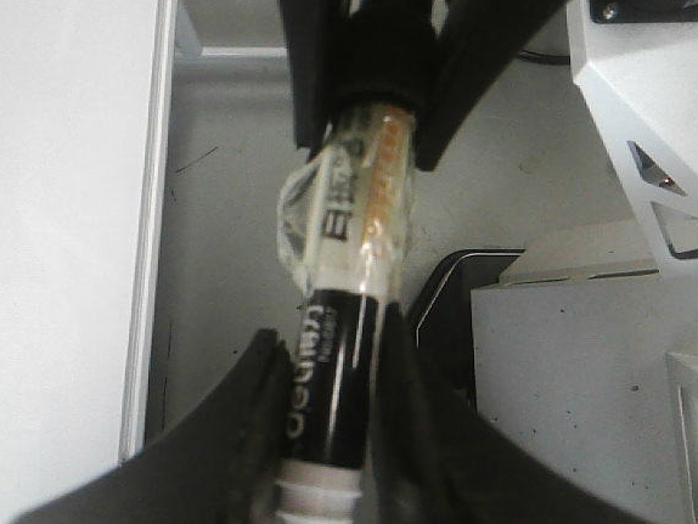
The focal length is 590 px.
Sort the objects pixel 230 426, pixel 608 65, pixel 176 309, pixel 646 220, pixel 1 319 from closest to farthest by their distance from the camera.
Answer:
pixel 230 426 < pixel 1 319 < pixel 608 65 < pixel 646 220 < pixel 176 309

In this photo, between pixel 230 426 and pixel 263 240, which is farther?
pixel 263 240

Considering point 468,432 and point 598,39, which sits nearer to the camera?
point 468,432

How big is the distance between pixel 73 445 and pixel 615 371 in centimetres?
47.1

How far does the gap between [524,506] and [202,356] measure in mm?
1029

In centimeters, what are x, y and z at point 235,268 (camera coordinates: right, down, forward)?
(-20.7, 1.1, 108.2)

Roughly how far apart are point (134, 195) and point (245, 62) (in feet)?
2.51

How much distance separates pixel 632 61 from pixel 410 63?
1.013 feet

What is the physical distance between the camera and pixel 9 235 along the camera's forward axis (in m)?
0.31

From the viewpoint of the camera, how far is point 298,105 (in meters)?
0.12

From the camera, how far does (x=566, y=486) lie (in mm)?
72

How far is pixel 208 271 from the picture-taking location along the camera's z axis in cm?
107.9

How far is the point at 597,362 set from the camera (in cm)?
60.1

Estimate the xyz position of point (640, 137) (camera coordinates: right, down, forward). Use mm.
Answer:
(186, -79, 386)

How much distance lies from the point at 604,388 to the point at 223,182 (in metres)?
0.76

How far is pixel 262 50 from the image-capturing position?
41.78 inches

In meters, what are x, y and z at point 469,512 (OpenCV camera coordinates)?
(0.012, 0.026, 0.063)

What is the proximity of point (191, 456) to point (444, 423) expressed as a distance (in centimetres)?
3.6

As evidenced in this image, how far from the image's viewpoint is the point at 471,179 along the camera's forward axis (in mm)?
1129

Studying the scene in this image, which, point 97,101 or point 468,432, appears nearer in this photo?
point 468,432

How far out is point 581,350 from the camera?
0.62 m

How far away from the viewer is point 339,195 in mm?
110

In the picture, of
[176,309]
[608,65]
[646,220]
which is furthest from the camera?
[176,309]
